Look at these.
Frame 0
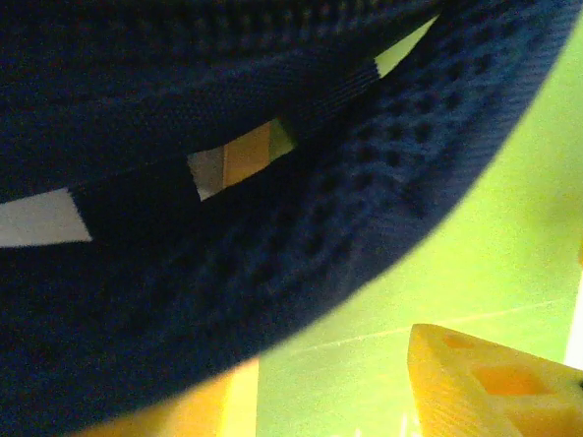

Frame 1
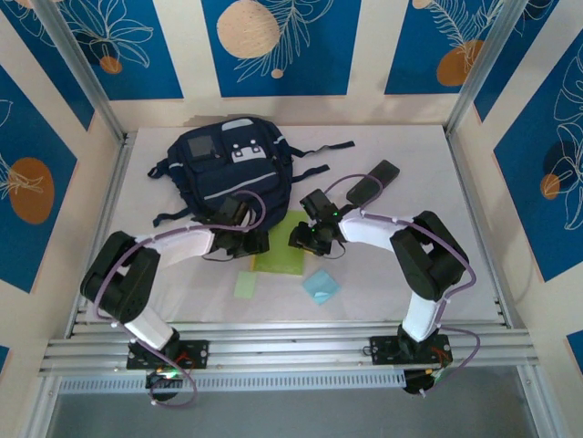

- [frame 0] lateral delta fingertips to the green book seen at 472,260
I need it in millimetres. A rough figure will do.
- right by 52 millimetres
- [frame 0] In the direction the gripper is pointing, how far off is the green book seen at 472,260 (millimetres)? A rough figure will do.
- 42 millimetres
